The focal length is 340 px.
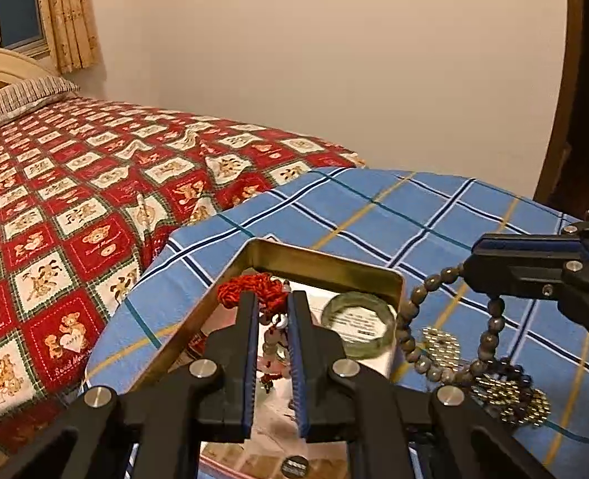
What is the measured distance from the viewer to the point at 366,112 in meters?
1.39

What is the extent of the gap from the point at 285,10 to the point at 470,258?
5.173 feet

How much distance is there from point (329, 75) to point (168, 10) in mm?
1207

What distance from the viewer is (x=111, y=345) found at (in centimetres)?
26.1

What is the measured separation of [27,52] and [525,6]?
97.12 inches

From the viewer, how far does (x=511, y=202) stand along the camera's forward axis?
41.6cm

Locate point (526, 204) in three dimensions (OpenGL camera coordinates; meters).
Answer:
(0.334, 0.043, -0.408)

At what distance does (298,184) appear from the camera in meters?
0.46

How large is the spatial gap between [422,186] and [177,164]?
0.40 metres

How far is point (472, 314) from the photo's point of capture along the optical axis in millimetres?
291

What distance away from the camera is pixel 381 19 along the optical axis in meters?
1.11

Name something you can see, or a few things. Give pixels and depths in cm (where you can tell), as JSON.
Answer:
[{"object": "red knotted-cord pendant", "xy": [254, 285]}, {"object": "green jade bangle", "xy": [358, 326]}, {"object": "blue plaid cloth", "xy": [406, 209], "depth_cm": 42.0}, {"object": "grey bead necklace", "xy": [489, 343]}, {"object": "open gold tin", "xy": [325, 262], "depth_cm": 30.5}]

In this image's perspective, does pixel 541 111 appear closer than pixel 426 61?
Yes

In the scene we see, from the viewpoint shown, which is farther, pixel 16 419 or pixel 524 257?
pixel 16 419

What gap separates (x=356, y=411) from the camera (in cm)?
6.9

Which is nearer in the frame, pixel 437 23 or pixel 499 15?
pixel 499 15

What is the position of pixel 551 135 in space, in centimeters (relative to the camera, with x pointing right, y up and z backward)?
(96.2, 35.5, -95.8)

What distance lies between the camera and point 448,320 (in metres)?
0.29
